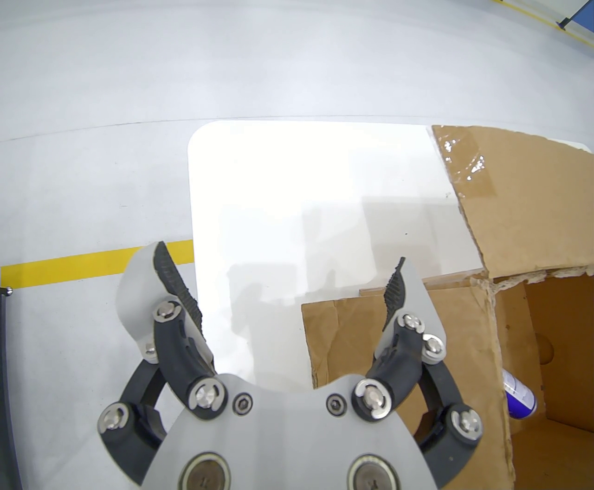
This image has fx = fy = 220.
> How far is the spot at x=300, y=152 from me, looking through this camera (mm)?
approx. 314 mm
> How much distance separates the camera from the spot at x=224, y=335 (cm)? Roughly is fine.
approx. 24 cm
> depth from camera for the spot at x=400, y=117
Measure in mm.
approx. 1215 mm
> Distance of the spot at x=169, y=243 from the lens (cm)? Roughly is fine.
approx. 88 cm
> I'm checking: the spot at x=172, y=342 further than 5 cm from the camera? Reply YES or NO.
YES
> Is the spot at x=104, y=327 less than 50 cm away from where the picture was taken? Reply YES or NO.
NO
